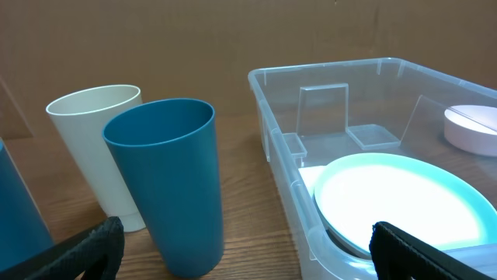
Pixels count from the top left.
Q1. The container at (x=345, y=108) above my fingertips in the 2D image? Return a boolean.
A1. true

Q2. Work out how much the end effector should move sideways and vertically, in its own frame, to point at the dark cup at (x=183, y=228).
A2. left by 5.6 cm and down by 9.1 cm

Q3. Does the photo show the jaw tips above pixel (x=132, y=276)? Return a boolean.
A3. true

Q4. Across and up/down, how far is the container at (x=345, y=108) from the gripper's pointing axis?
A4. right by 18.3 cm and down by 8.4 cm

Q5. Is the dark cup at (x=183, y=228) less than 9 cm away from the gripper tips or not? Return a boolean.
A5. false

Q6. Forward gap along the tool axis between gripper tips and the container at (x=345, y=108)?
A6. about 38.8 cm

